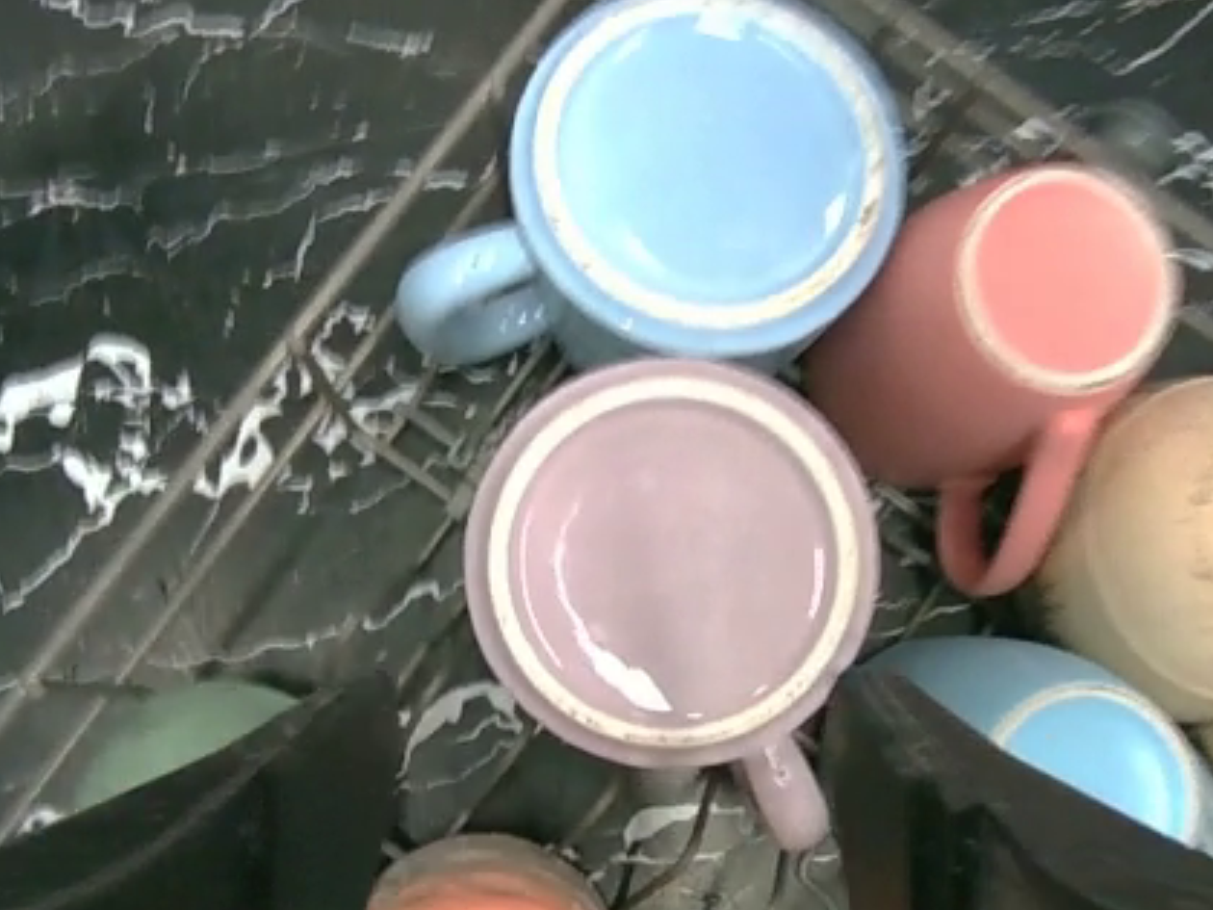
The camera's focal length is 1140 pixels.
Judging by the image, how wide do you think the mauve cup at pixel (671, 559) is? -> 4.0 inches.
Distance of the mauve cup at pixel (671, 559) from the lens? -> 11.0 inches.
